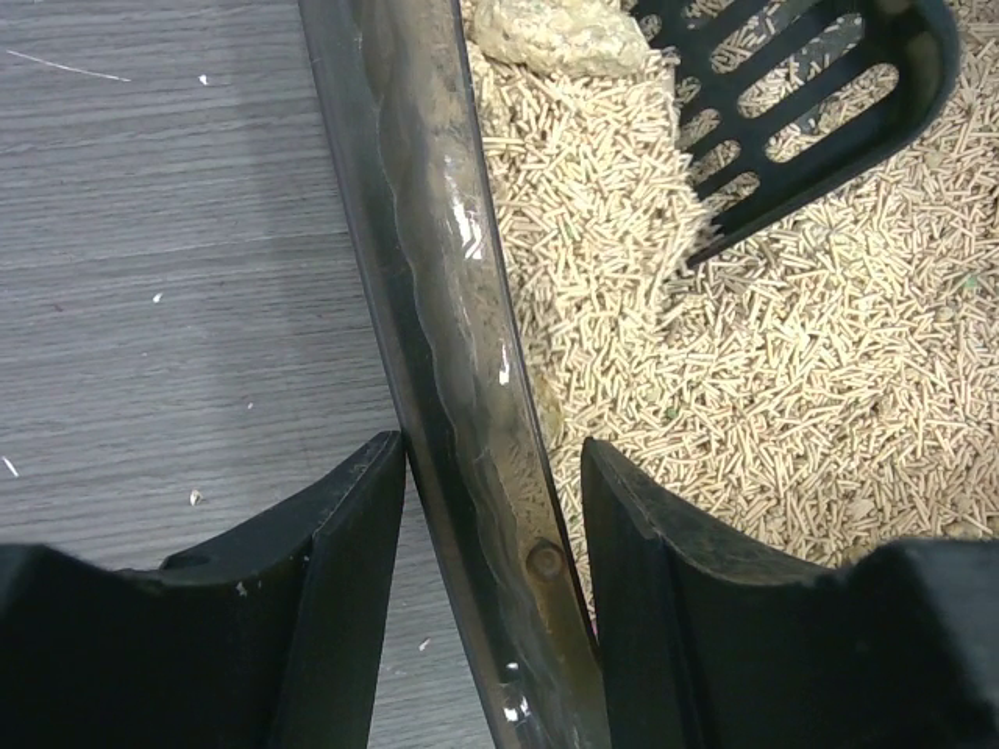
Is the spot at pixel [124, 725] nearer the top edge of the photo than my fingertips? no
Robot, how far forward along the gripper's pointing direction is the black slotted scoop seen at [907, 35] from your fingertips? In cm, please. 6.3 centimetres
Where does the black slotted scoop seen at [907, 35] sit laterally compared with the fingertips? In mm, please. 93 millimetres to the right
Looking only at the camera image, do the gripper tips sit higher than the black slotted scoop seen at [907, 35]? no
